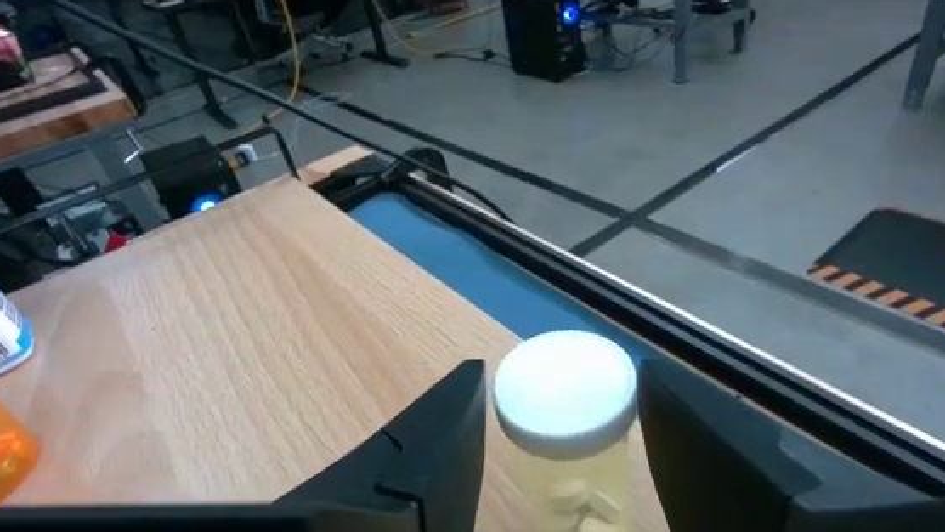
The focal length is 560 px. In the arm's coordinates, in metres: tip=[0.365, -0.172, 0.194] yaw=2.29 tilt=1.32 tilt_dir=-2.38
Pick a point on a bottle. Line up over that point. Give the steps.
Bottle: pixel (566, 374)
Where the gripper would land: (576, 388)
Gap right in the picture ≈ -0.001 m
Gap up in the picture ≈ -0.002 m
Picture right, in the arm's axes = (cos(yaw), sin(yaw)) = (cos(2.29), sin(2.29)) = (-0.659, 0.752)
Picture up, in the arm's axes = (-sin(yaw), cos(yaw)) = (-0.752, -0.659)
Move = gap right × picture right + gap up × picture up = -0.001 × (-0.659, 0.752) + (-0.002) × (-0.752, -0.659) = (0.002, 0.001) m
Goal = tip + move = (0.365, -0.172) + (0.002, 0.001) = (0.367, -0.171) m
Distance to move = √(0.002² + 0.001²) = 0.002 m
Lined up to begin with (within 0.02 m)? 0.002 < 0.02, so yes
